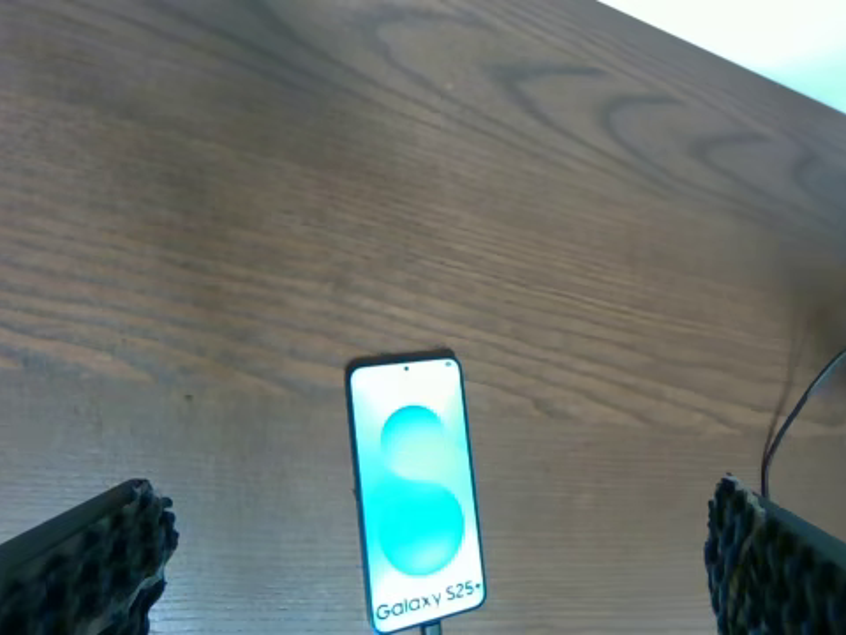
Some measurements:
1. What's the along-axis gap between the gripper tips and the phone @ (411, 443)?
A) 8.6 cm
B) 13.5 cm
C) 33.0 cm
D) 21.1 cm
D
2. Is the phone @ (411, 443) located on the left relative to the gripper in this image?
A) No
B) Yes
B
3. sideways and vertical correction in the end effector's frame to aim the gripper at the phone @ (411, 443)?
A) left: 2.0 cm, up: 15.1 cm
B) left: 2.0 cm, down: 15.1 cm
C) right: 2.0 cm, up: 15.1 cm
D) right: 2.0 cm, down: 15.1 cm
B
